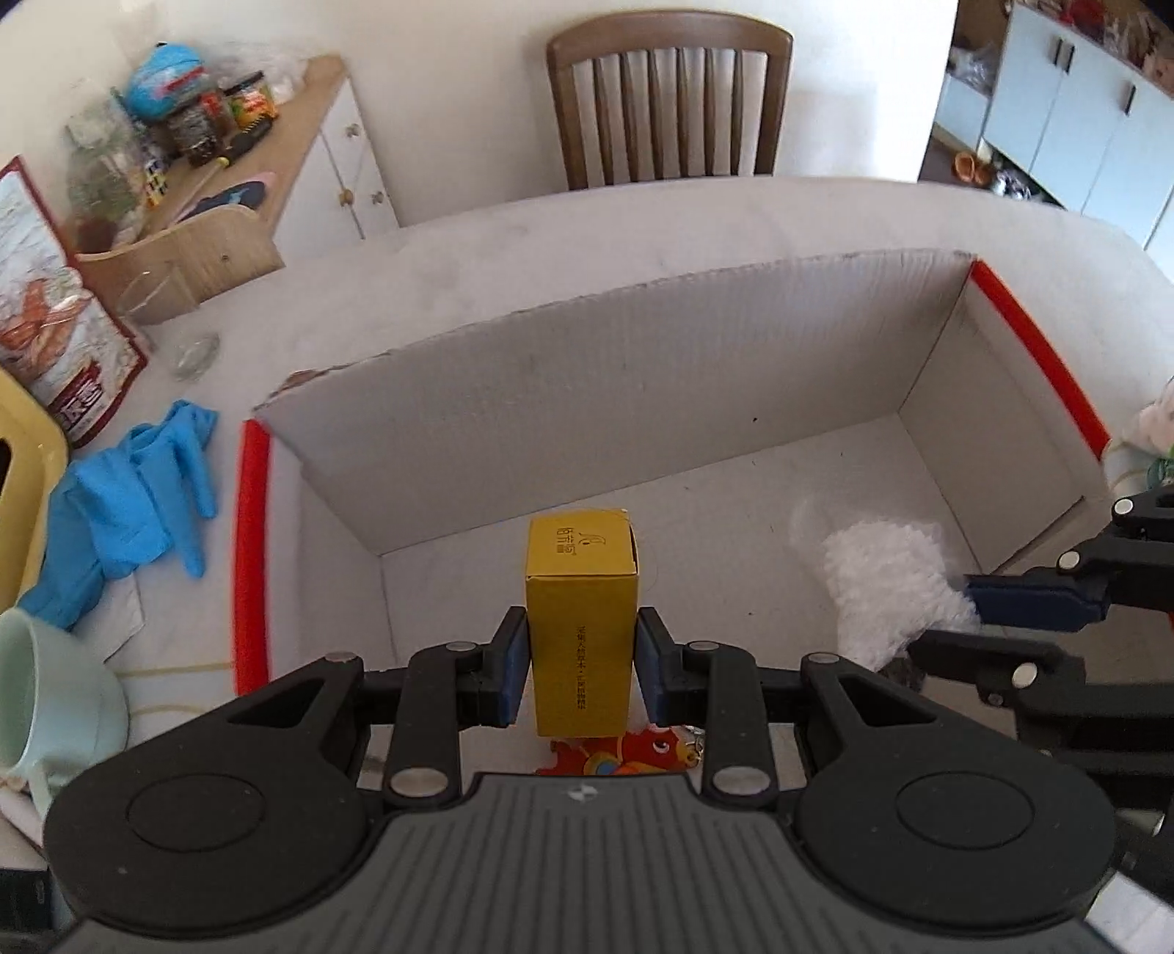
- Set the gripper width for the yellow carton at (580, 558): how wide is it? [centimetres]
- 2.7 cm
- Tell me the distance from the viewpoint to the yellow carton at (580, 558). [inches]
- 5.4 in
